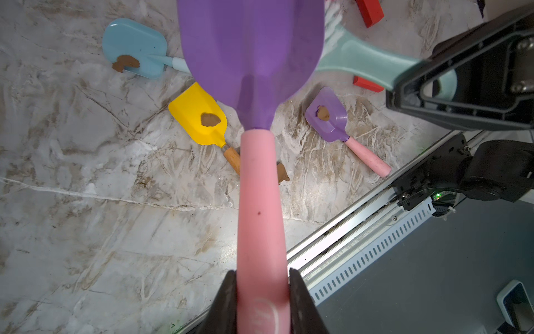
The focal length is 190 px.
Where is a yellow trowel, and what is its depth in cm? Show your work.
Pixel: (193, 108)
Endpoints: (198, 143), (226, 120)
Apparent size = √((226 - 198)² + (143 - 120)²) = 36 px
True size ≈ 6.1 cm
Distance = focal length · true size / apparent size = 190 · 6.1 / 36 = 32.2 cm
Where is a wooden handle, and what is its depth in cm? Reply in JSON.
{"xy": [230, 153], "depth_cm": 31.8}
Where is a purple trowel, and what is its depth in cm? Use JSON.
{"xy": [331, 128], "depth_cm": 36.0}
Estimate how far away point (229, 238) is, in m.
0.348
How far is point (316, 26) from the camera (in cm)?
9.9
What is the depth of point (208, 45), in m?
0.102
